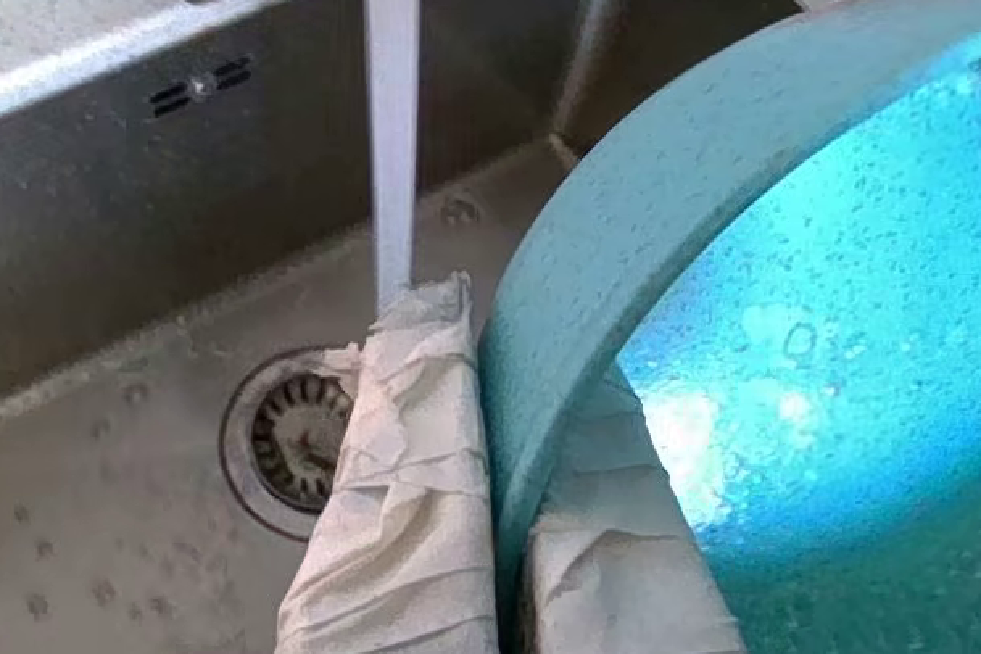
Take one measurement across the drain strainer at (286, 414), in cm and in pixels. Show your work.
Real size ≈ 10.3 cm
Opposite edges: (260, 520), (303, 351)
Size in the image = √((303 − 260)² + (520 − 351)²) = 174 px
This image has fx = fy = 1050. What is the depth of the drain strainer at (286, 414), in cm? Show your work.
Distance = focal length × real size / size in the image = 1050 × 10.3 / 174 = 62.2 cm
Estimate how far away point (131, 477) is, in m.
0.573
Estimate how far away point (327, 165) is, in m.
0.573
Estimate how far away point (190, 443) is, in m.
0.584
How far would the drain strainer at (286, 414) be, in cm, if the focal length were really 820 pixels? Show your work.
Distance = focal length × real size / size in the image = 820 × 10.3 / 174 = 48.5 cm
